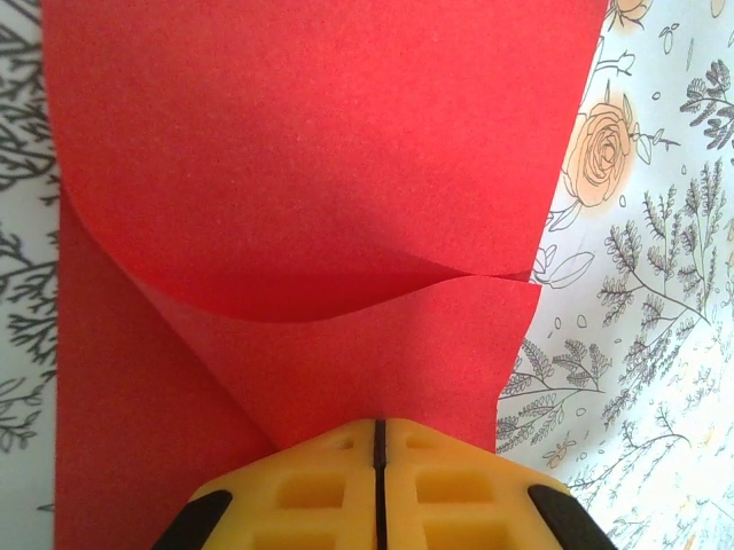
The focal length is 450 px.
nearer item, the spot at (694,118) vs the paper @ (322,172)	The paper @ (322,172)
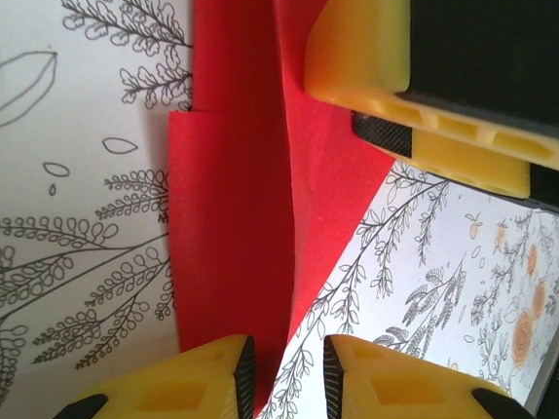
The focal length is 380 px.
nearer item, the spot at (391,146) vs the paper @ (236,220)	The paper @ (236,220)
